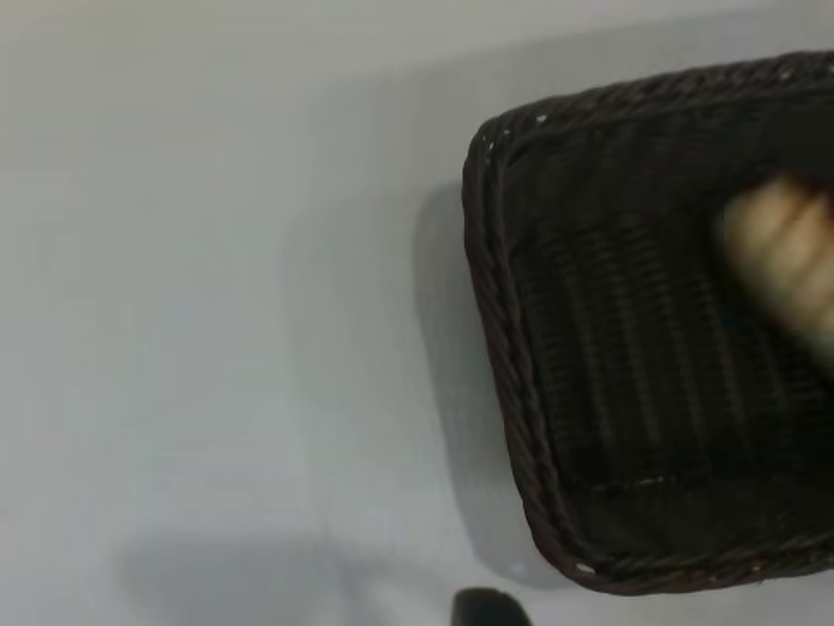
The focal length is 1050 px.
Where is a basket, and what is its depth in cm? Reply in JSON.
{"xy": [668, 417], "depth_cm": 50.1}
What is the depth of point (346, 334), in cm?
51.7
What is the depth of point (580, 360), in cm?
50.4
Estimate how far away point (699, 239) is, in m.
0.514
